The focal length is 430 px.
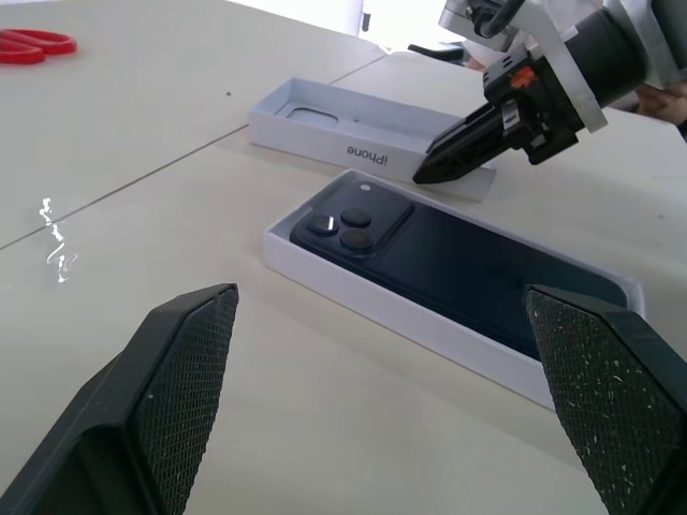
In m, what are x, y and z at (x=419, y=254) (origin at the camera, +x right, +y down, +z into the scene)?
(0.037, -0.003, 0.205)

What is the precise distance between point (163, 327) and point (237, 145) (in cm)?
26.2

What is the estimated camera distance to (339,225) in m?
0.21

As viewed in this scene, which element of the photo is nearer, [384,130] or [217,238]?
[217,238]

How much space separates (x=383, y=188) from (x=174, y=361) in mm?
195

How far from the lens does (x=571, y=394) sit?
0.08 meters

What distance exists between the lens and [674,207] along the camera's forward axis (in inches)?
13.11

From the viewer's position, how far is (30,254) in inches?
7.66

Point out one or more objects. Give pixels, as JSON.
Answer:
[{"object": "lid", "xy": [354, 134]}]

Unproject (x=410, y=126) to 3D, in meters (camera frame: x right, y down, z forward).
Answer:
(0.057, -0.113, 0.354)

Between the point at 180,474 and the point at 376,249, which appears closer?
the point at 180,474

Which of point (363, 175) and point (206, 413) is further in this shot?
point (363, 175)

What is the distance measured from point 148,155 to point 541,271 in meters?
0.25

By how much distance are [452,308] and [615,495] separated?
0.369 ft

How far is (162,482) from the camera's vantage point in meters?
0.06

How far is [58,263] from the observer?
0.634 ft

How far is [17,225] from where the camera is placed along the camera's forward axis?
0.682 feet

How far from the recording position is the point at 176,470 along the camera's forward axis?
0.07 meters
